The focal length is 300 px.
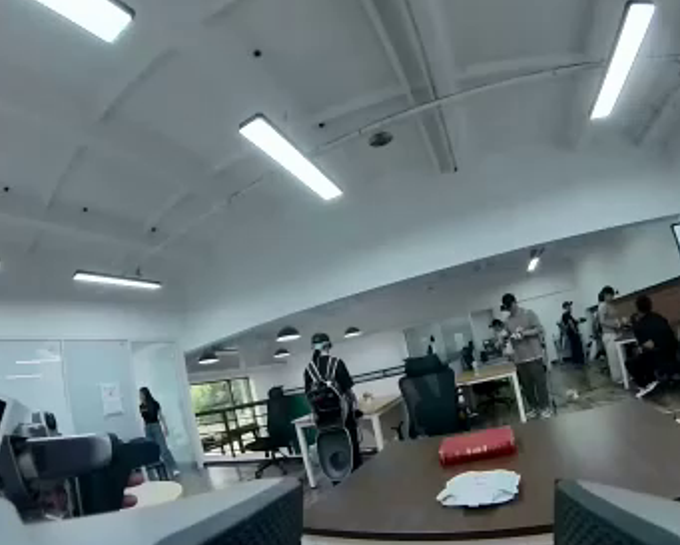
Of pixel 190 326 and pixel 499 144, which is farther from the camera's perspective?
pixel 190 326

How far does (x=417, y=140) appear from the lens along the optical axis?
3653mm

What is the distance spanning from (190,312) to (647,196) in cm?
781.8

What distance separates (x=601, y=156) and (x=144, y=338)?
7870 millimetres

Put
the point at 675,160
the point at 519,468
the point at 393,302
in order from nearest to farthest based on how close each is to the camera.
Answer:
the point at 519,468, the point at 675,160, the point at 393,302

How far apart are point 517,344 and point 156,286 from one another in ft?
17.936

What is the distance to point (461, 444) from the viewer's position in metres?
0.953

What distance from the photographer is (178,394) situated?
5611 millimetres

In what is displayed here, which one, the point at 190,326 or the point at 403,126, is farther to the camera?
the point at 190,326

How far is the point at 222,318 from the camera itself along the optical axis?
220.85 inches

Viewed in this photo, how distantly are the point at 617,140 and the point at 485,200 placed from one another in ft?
6.771

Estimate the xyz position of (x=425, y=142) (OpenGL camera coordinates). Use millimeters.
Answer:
(961, 1598, -3529)

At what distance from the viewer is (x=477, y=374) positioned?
3.648 metres

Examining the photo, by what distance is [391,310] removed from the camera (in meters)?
5.201

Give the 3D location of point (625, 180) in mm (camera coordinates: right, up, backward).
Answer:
(3433, 1392, -2760)

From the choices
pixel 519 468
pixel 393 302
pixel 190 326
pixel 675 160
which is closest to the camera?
pixel 519 468

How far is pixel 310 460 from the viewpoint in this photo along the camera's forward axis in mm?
3232

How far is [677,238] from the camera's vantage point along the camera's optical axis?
152.7 cm

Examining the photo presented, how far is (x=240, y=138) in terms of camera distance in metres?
3.447

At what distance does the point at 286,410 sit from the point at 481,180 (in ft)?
14.078

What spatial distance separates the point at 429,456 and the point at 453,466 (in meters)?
0.193

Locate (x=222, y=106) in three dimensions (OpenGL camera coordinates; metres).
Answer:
(-1.200, 1.638, -2.961)

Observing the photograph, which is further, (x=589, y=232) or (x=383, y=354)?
(x=383, y=354)
